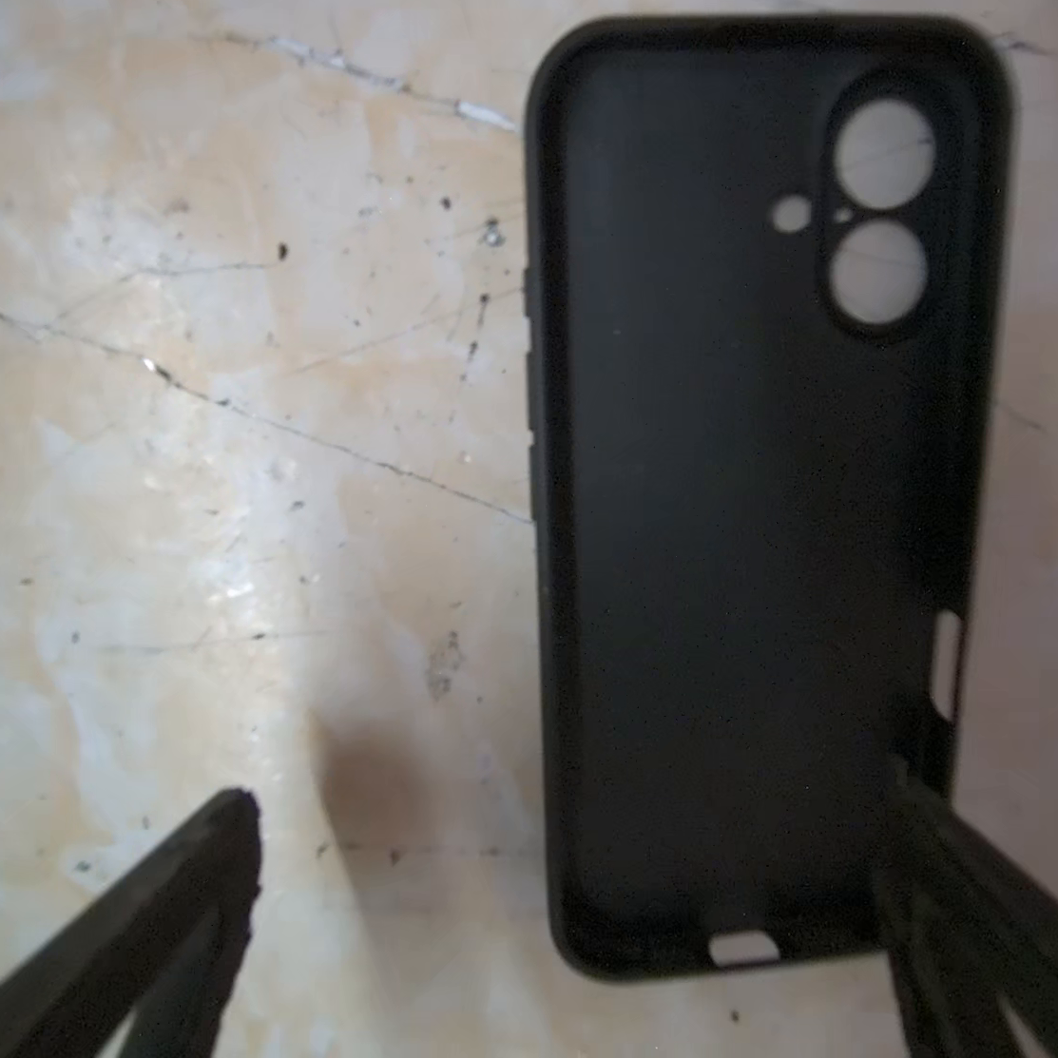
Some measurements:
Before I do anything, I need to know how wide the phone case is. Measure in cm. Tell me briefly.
To grasp the phone case, the gripper must open about 8.1 cm.
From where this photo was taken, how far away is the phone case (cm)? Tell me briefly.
The distance between the lens and the phone case is 11.0 cm.
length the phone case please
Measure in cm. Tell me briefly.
The length of the phone case is about 15.8 cm.
